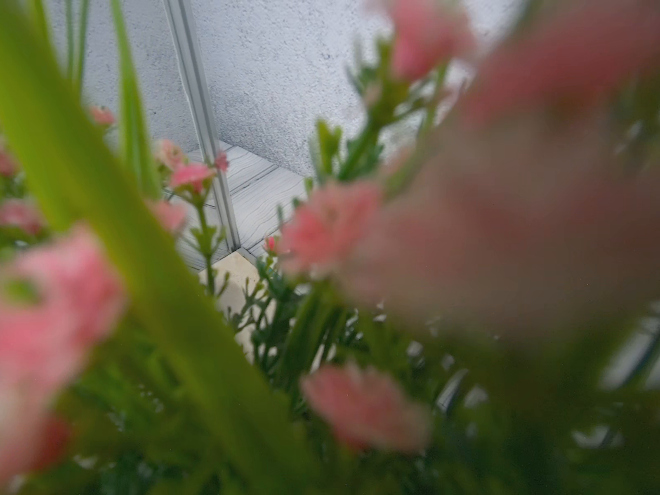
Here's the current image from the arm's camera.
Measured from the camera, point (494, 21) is twenty-three centimetres away.
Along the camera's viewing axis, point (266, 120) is forty-three centimetres out.
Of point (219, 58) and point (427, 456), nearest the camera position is point (427, 456).
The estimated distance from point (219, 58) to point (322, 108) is twenty-one centimetres.
